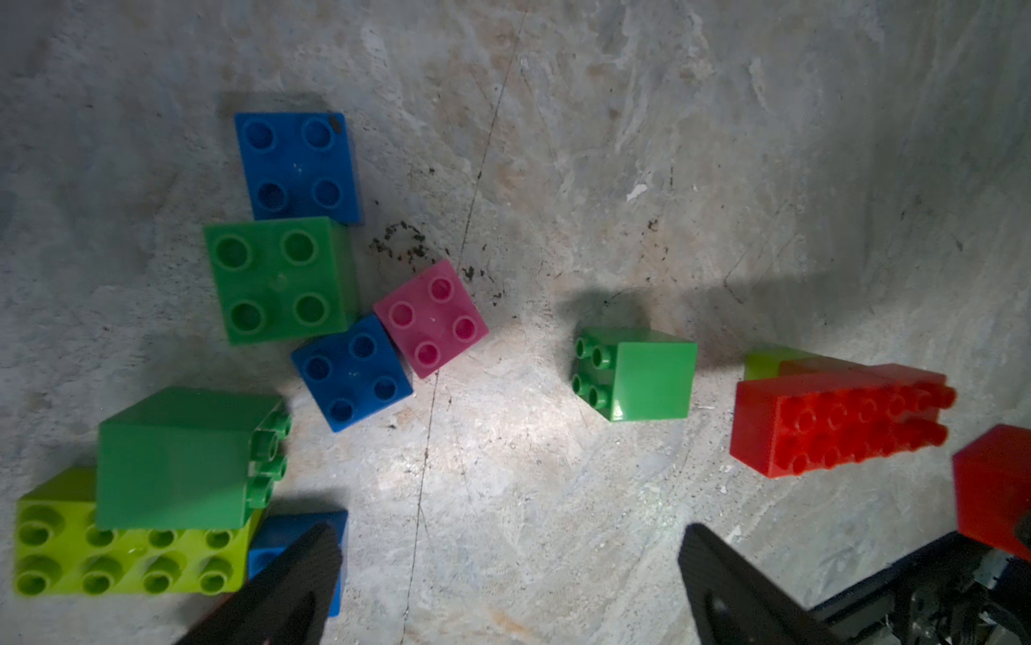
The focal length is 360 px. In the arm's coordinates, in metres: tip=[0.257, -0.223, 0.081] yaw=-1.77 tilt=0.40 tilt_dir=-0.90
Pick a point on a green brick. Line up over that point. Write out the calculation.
Green brick: pixel (281, 263)
Going straight down, the gripper lands at: (466, 417)
Error right in the image: about -0.057 m
Error up in the image: about 0.066 m
Image right, in the arm's axes = (cos(yaw), sin(yaw)) = (cos(-1.77), sin(-1.77)) = (-0.198, -0.980)
Image up, in the arm's axes = (-sin(yaw), cos(yaw)) = (0.980, -0.198)
Move = error right * image right + error up * image up = -0.057 * (-0.198, -0.980) + 0.066 * (0.980, -0.198) = (0.076, 0.043) m
New position = tip + move = (0.257, -0.223) + (0.076, 0.043) = (0.333, -0.180) m
Length of the move = sqrt(0.076^2 + 0.043^2) = 0.087 m
Lined up already (within 0.02 m)? 0.087 >= 0.02, so no
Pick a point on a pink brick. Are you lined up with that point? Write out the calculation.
Pink brick: pixel (431, 319)
Going straight down, the gripper lands at: (466, 417)
Error right in the image: about -0.015 m
Error up in the image: about 0.046 m
Image right, in the arm's axes = (cos(yaw), sin(yaw)) = (cos(-1.77), sin(-1.77)) = (-0.198, -0.980)
Image up, in the arm's axes = (-sin(yaw), cos(yaw)) = (0.980, -0.198)
Move = error right * image right + error up * image up = -0.015 * (-0.198, -0.980) + 0.046 * (0.980, -0.198) = (0.048, 0.006) m
New position = tip + move = (0.257, -0.223) + (0.048, 0.006) = (0.305, -0.217) m
Length of the move = sqrt(0.048^2 + 0.006^2) = 0.048 m
Lined up (within 0.02 m)? 0.048 >= 0.02, so no
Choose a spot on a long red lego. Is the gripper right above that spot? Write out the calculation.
Long red lego: pixel (811, 420)
Going straight down, the gripper lands at: (466, 417)
Error right in the image: about 0.129 m
Error up in the image: about 0.008 m
Image right, in the arm's axes = (cos(yaw), sin(yaw)) = (cos(-1.77), sin(-1.77)) = (-0.198, -0.980)
Image up, in the arm's axes = (-sin(yaw), cos(yaw)) = (0.980, -0.198)
Move = error right * image right + error up * image up = 0.129 * (-0.198, -0.980) + 0.008 * (0.980, -0.198) = (-0.018, -0.128) m
New position = tip + move = (0.257, -0.223) + (-0.018, -0.128) = (0.239, -0.351) m
Length of the move = sqrt((-0.018)^2 + (-0.128)^2) = 0.129 m
Lined up (within 0.02 m)? 0.129 >= 0.02, so no
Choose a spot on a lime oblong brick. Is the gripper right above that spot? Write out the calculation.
Lime oblong brick: pixel (113, 558)
Going straight down, the gripper lands at: (466, 417)
Error right in the image: about -0.123 m
Error up in the image: about -0.025 m
Image right, in the arm's axes = (cos(yaw), sin(yaw)) = (cos(-1.77), sin(-1.77)) = (-0.198, -0.980)
Image up, in the arm's axes = (-sin(yaw), cos(yaw)) = (0.980, -0.198)
Move = error right * image right + error up * image up = -0.123 * (-0.198, -0.980) + (-0.025) * (0.980, -0.198) = (0.000, 0.125) m
New position = tip + move = (0.257, -0.223) + (0.000, 0.125) = (0.257, -0.098) m
Length of the move = sqrt(0.000^2 + 0.125^2) = 0.125 m
Lined up (within 0.02 m)? 0.125 >= 0.02, so no
